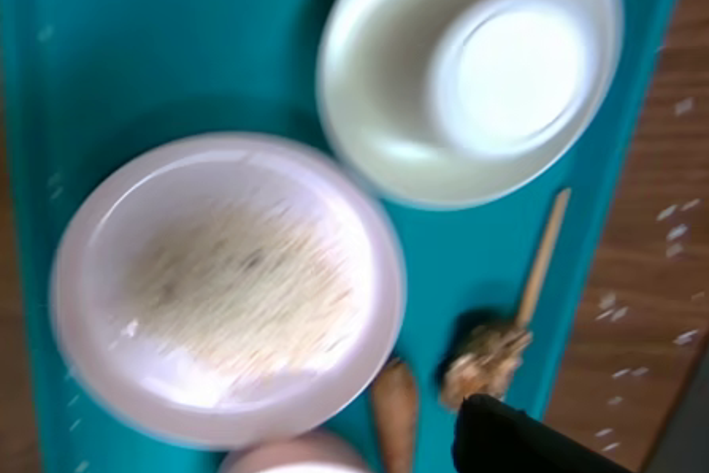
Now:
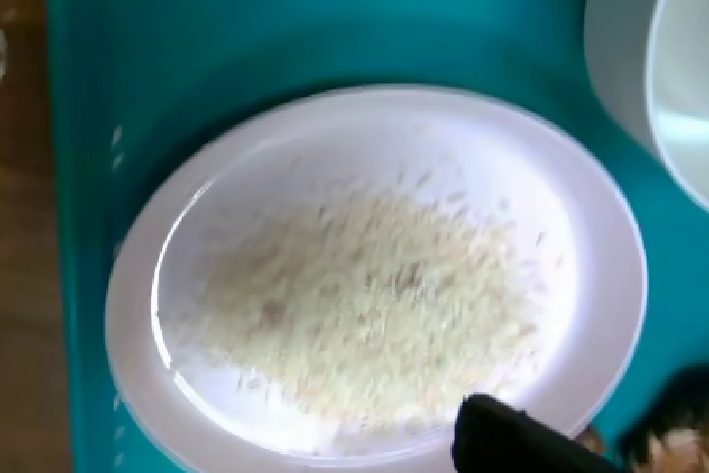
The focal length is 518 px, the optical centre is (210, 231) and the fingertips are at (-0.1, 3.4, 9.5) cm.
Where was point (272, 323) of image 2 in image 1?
[169, 299]
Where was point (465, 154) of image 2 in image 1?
[277, 175]
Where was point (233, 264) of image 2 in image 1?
[138, 260]
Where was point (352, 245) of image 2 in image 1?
[215, 240]
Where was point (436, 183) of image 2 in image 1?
[263, 194]
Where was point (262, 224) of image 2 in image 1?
[154, 231]
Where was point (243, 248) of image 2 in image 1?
[142, 248]
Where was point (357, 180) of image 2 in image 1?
[211, 195]
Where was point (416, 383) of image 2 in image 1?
[276, 336]
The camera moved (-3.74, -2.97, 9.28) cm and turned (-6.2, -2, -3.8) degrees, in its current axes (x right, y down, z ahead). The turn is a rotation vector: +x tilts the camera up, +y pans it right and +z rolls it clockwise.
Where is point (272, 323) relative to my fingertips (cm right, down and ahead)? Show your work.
Same point in image 1: (169, 299)
Lens distortion: small
With the camera's turn undone = (169, 299) rotated by (6.2, 2, 3.8) degrees = (185, 240)
Shift in x = 185 − 272 = -87 px
Pixels from centre = 185 − 210 = -25 px
Depth = (focal length × move right − pixels from centre × move ahead) / shift = (518 × (-3.74) − (-25) × 9.28) / (-87) = (-1937.32 − (-232)) / (-87) = -1705.32 / (-87) = 19.6 cm
Right of the camera = (x − centre x) × depth / focal length = (272 − 210) × 19.6 / 518 = 2.3 cm
Down from the camera = (y − centre y) × depth / focal length = (323 − 231) × 19.6 / 518 = 3.5 cm
From the fingertips = (right, down, depth) − fingertips = (2.3, 3.5, 19.6) − (-0.1, 3.4, 9.5) = (2.4, 0.1, 10.1) cm
Between the fingers? no
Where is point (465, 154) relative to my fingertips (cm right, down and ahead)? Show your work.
Same point in image 1: (277, 175)
Lens distortion: small
With the camera's turn undone = (277, 175) rotated by (6.2, 2, 3.8) degrees = (302, 122)
Shift in x = 302 − 465 = -163 px
Pixels from centre = 302 − 210 = 92 px
Depth = (focal length × move right − pixels from centre × move ahead) / shift = (518 × (-3.74) − 92 × 9.28) / (-163) = (-1937.32 − 853.76) / (-163) = -2791.08 / (-163) = 17.1 cm
Right of the camera = (x − centre x) × depth / focal length = (465 − 210) × 17.1 / 518 = 8.4 cm
Down from the camera = (y − centre y) × depth / focal length = (154 − 231) × 17.1 / 518 = -2.5 cm
From the fingertips = (right, down, depth) − fingertips = (8.4, -2.5, 17.1) − (-0.1, 3.4, 9.5) = (8.5, -5.9, 7.6) cm
Between the fingers? no
